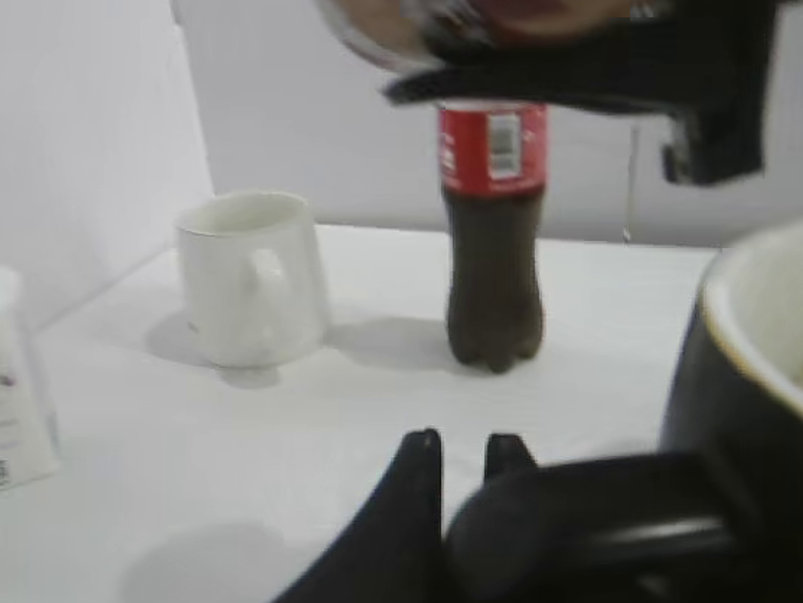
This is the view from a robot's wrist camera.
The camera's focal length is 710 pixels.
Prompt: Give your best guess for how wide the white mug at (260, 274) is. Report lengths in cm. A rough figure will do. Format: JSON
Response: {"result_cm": 8}

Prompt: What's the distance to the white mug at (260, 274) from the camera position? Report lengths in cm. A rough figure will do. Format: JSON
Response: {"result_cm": 41}

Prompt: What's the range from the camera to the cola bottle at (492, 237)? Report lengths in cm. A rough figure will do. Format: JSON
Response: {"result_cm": 40}

